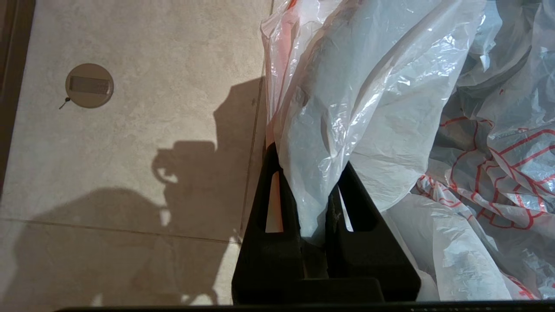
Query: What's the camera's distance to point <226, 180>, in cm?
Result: Around 38.6 centimetres.
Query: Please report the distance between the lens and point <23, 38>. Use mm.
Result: It's roughly 360 millimetres from the lens.
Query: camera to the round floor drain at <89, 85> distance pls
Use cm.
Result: Depth: 37.1 centimetres.
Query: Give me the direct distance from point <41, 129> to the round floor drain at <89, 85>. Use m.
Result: The distance is about 0.083 metres.
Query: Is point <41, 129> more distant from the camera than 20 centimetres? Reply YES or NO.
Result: YES.
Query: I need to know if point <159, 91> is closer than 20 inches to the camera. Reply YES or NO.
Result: YES.
